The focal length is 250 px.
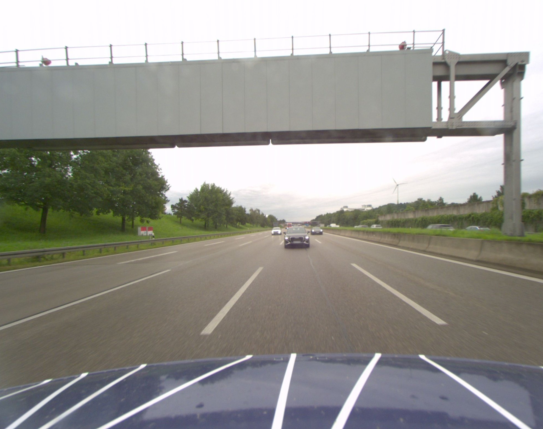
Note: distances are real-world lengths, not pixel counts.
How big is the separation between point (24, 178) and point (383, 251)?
30335mm

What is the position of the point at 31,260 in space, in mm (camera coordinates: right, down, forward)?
(-11893, 2367, 13635)

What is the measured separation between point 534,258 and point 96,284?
1307 centimetres

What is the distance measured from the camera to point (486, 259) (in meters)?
7.95

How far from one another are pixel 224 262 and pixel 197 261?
1.59 m

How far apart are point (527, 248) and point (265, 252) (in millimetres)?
12580

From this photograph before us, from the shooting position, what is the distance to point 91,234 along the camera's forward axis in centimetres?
3130

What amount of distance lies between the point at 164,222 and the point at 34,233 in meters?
29.0

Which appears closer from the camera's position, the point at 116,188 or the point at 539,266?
the point at 539,266

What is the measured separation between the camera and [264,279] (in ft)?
25.9

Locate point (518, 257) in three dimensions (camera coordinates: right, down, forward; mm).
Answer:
(7391, 1280, 6741)

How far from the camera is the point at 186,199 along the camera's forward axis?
64.8 metres

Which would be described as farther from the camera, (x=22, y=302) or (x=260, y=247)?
(x=260, y=247)

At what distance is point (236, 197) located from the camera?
262ft

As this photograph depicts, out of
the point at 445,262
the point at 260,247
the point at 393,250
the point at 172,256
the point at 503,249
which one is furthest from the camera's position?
the point at 260,247

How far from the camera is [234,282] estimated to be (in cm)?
774

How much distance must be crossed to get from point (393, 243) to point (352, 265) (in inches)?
328

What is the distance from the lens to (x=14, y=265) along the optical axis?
12877mm

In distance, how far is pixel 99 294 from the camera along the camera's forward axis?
709cm

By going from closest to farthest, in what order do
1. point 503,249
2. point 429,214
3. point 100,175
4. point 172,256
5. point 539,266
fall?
point 539,266, point 503,249, point 172,256, point 100,175, point 429,214

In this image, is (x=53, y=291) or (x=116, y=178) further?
(x=116, y=178)

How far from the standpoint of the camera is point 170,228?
51.4 meters

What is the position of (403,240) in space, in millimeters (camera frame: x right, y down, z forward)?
(8273, 1606, 14724)
